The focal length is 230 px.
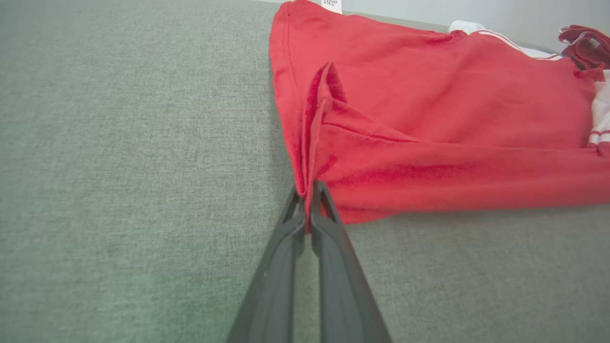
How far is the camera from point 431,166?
15.1 cm

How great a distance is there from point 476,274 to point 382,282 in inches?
2.30

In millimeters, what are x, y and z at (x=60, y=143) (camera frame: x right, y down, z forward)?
(-140, -22, 125)

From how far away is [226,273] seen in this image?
0.354 ft

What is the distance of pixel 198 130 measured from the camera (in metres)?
0.143

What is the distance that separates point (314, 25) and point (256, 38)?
0.063 m

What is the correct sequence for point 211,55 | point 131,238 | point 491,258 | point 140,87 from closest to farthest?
point 131,238
point 491,258
point 140,87
point 211,55

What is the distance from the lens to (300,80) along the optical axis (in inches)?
7.01

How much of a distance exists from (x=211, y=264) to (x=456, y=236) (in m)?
0.137

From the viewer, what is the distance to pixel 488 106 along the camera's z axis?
0.625 ft

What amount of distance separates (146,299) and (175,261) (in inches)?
0.74

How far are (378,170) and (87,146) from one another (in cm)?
17.0

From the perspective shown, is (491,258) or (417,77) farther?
(417,77)

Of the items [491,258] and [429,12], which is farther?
[429,12]

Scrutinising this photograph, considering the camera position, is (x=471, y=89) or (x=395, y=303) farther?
(x=471, y=89)

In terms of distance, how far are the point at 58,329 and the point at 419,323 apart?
0.524 feet

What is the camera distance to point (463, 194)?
144 mm

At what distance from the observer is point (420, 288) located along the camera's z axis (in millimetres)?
121

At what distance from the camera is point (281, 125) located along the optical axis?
0.511 feet

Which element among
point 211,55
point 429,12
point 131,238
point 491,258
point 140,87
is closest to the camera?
point 131,238

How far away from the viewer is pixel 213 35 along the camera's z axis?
21.2 cm

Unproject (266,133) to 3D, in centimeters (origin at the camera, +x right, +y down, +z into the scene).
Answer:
(-2.5, -3.1, 15.0)

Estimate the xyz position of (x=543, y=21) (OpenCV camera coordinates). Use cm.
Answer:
(66.6, -45.1, 59.7)
